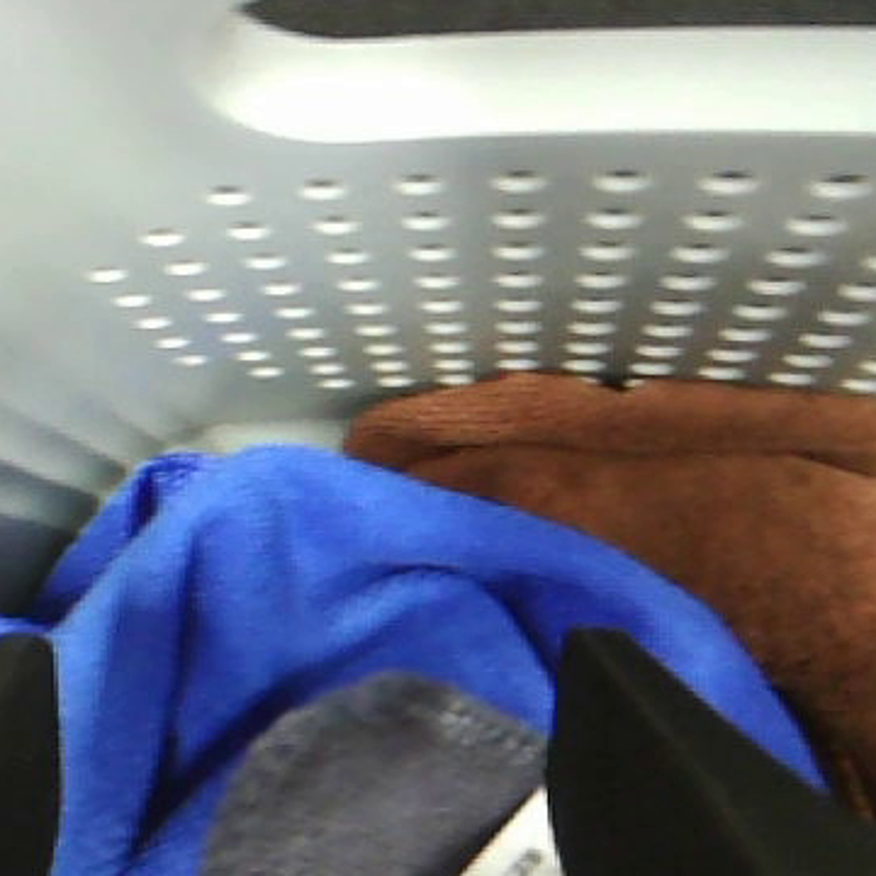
**Question:** Where is the grey towel seen at (305,860) relative to my fingertips, in my own frame? Answer in a sentence.
**Answer:** The gripper-frame move from the fingertips to the grey towel seen at (305,860) is 0.1 cm right, 2.7 cm down and 1.0 cm forward.

**Question:** Determine the axial distance between the fingertips and the brown cloth seen at (792,558). Answer in a sentence.
**Answer:** Looking down the gripper's axis, the fingertips are behind the brown cloth seen at (792,558) by 5.5 cm.

**Question:** In which lateral direction, left or right, does the brown cloth seen at (792,558) sit relative to the gripper? Answer in a sentence.
**Answer:** To grasp the brown cloth seen at (792,558), the jaws have to slide right.

**Question:** How far forward of the tool tip is the blue cloth seen at (259,580), along the tool axis? Answer in a sentence.
**Answer:** The gripper's remaining advance to be level with the blue cloth seen at (259,580) is 3.7 cm.

